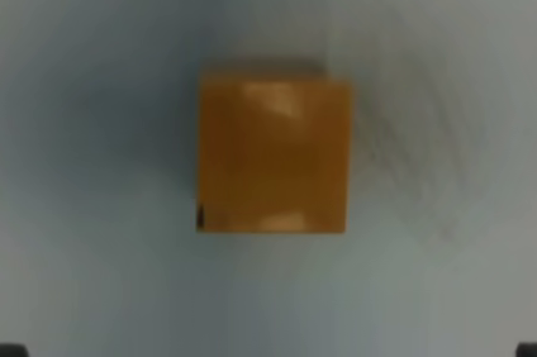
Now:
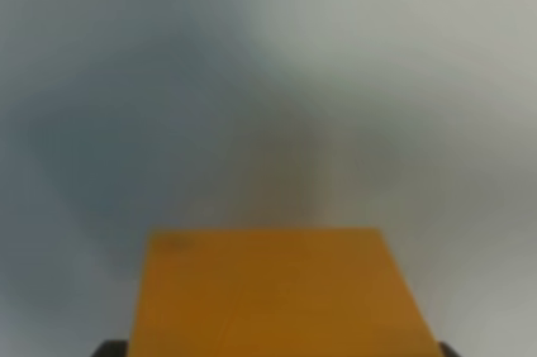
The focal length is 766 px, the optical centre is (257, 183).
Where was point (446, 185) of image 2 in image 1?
[485, 42]
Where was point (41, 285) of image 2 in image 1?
[199, 14]
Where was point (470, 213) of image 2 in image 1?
[493, 68]
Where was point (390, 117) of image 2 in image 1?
out of view
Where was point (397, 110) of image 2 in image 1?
out of view
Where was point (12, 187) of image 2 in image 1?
out of view
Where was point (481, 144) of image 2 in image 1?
[516, 21]
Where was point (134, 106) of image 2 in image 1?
out of view
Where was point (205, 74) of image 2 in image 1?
out of view
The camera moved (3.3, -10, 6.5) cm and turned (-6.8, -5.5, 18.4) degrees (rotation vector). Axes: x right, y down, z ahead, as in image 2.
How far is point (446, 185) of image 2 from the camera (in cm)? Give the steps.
In image 1: (485, 42)
Lens distortion: small
Corrected for the turn = (485, 42) rotated by (6.8, 5.5, -18.4) degrees = (500, -142)
Shift in y = -142 - 185 = -327 px
Pixels from centre = -142 - 183 = -325 px
Depth = (focal length * move down - pixels from centre * move ahead) / shift = (766 * (-10) - (-325) * 6.5) / (-327) = (-7660 - (-2112.5)) / (-327) = -5547.5 / (-327) = 17.0 cm
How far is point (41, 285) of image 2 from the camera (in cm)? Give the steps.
In image 1: (199, 14)
Lens distortion: small
Corrected for the turn = (199, 14) rotated by (6.8, 5.5, -18.4) degrees = (204, -65)
Shift in y = -65 - 285 = -350 px
Pixels from centre = -65 - 183 = -248 px
Depth = (focal length * move down - pixels from centre * move ahead) / shift = (766 * (-10) - (-248) * 6.5) / (-350) = (-7660 - (-1612)) / (-350) = -6048 / (-350) = 17.3 cm
